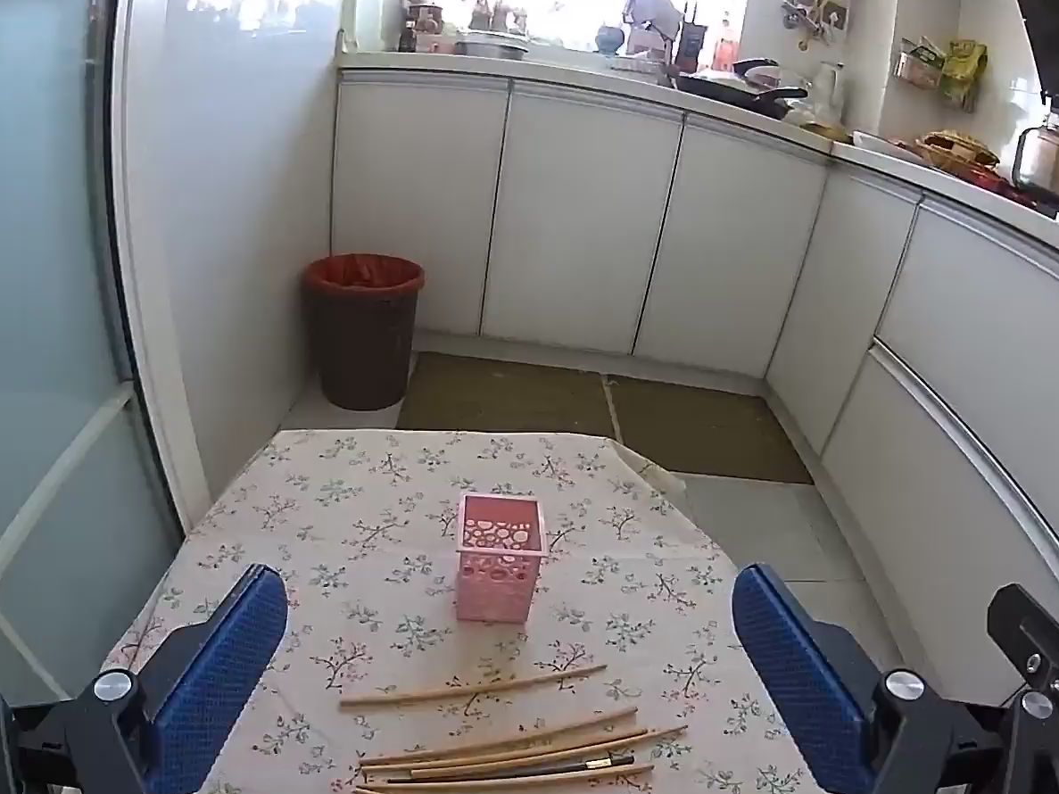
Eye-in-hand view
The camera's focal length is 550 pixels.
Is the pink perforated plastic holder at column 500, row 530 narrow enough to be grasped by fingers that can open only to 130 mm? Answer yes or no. Yes
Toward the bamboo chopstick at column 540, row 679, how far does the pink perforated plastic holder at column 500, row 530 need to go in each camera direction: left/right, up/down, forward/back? Right by 35 mm / down by 125 mm / back by 63 mm
